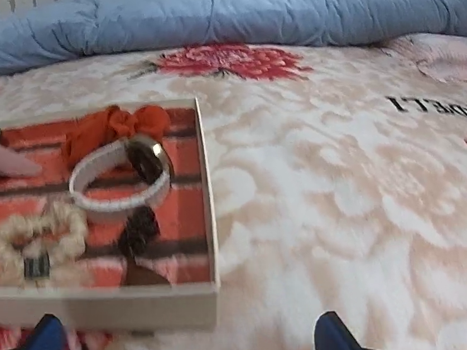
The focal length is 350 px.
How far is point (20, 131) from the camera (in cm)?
34.1
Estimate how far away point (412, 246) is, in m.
0.187
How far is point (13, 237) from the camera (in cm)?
20.1
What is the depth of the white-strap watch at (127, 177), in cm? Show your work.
Physical size ≈ 7.1 cm
Edges: (72, 200), (169, 160)
Apparent size = √((169 − 72)² + (200 − 160)²) = 105 px
Distance from the camera = focal length × physical size / apparent size = 350 × 7.1 / 105 = 23.7 cm
